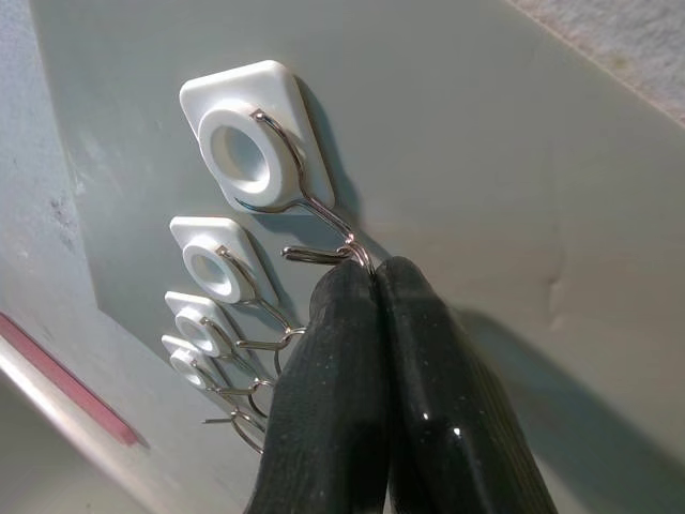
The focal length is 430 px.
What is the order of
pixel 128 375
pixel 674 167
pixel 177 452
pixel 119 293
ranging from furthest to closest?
pixel 177 452
pixel 128 375
pixel 119 293
pixel 674 167

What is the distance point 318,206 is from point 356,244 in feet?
0.05

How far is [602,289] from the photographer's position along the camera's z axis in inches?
3.56

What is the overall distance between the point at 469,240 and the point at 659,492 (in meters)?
0.09

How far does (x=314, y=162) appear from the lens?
112 millimetres

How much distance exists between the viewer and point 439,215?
0.10 meters

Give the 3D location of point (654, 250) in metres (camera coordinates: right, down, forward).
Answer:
(0.058, 0.000, 0.080)

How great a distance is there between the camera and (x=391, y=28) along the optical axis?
0.08 m

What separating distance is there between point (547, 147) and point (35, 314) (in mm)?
577

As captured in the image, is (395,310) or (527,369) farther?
(527,369)

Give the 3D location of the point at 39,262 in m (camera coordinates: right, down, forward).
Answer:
(-0.244, 0.011, 0.355)

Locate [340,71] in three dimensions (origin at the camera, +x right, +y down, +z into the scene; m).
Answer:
(0.000, -0.039, 0.095)

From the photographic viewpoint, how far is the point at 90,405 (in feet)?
2.03

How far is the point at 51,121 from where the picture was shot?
0.647 ft

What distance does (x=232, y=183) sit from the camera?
0.418ft

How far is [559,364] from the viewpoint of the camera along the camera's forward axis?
0.11m

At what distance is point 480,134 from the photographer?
86 mm

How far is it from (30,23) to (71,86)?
0.88 inches

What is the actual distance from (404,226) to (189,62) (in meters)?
0.07

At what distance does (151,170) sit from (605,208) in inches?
6.00

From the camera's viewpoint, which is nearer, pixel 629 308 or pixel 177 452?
pixel 629 308

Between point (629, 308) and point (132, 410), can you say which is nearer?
point (629, 308)

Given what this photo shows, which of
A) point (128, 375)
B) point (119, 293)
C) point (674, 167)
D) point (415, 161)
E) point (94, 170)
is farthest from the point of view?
point (128, 375)
